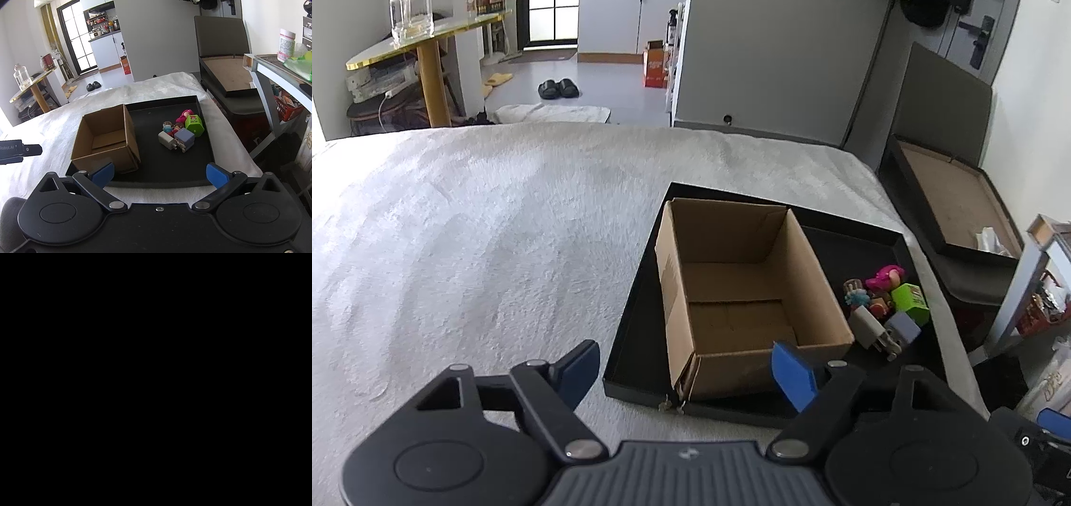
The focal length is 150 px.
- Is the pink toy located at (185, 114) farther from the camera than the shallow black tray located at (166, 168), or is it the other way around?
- The pink toy.
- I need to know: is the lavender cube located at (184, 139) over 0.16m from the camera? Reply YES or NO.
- YES.
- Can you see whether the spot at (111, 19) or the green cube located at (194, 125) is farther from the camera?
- The spot at (111, 19).
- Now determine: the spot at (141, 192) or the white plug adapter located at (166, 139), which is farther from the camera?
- The white plug adapter located at (166, 139).
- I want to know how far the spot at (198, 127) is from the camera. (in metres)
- Roughly 0.381m.
